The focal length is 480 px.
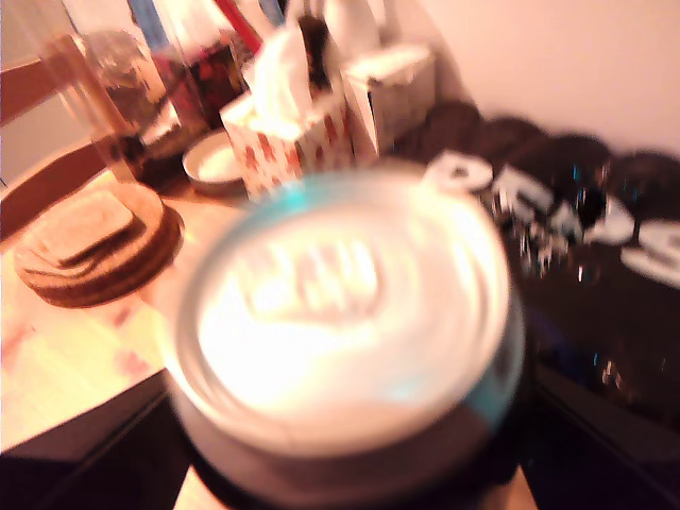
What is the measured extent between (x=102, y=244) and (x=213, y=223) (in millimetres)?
129

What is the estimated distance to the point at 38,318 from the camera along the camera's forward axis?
545mm

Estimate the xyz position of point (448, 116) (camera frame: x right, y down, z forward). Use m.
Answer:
(0.105, -0.147, 0.500)

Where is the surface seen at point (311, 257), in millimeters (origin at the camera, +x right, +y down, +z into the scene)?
(-6, 0, 84)

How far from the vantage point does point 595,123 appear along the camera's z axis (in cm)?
47.1

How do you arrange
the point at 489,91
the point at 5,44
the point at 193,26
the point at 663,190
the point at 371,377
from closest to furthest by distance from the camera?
the point at 371,377, the point at 663,190, the point at 489,91, the point at 193,26, the point at 5,44

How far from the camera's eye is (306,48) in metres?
0.54

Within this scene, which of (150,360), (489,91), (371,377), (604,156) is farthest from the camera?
(489,91)

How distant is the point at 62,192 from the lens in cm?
71.4

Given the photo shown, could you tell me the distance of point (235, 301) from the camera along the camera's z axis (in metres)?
0.08

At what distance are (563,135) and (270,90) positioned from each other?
303 millimetres

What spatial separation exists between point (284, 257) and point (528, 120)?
17.91 inches

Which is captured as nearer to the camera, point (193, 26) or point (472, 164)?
point (472, 164)

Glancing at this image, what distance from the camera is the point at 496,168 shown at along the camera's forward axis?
0.43 m

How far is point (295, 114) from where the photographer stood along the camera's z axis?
0.53 metres

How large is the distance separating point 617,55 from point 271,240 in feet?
1.48

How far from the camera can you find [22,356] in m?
0.51

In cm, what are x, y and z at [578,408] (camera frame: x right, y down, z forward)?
(4.5, 2.9, 9.4)

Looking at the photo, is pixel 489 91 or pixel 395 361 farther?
pixel 489 91

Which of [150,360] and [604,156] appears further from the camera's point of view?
[150,360]

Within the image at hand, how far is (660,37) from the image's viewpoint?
39.2 centimetres

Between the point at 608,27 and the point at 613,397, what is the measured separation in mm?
315

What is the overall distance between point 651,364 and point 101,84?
0.75m
